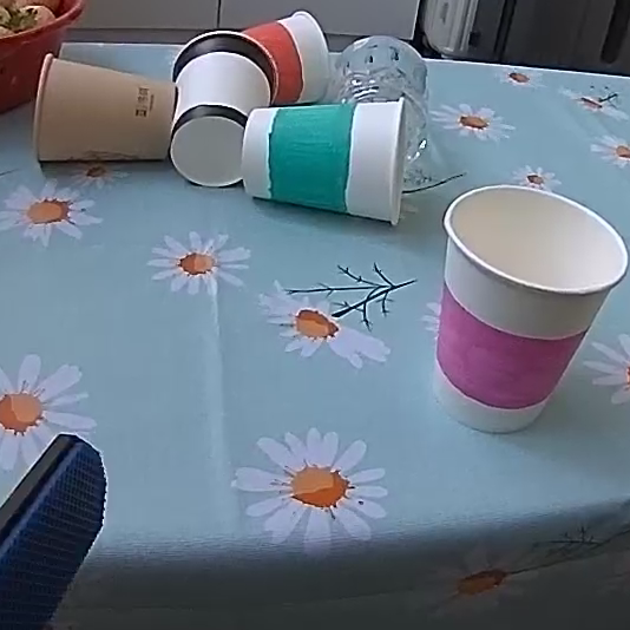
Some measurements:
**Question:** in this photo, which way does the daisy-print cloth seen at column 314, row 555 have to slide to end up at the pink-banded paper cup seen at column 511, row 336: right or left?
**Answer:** right

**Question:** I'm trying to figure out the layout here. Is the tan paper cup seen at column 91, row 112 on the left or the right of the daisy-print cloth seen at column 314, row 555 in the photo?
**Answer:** left

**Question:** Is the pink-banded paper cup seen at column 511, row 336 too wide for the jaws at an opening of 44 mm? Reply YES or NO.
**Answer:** YES

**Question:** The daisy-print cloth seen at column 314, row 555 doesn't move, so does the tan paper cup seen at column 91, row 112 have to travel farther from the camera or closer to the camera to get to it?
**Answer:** closer

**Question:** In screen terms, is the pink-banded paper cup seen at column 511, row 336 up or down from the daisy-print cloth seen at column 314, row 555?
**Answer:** up

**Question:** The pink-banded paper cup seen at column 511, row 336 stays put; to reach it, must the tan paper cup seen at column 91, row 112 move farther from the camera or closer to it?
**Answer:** closer

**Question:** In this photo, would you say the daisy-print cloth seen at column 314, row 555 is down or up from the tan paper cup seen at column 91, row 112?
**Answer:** down

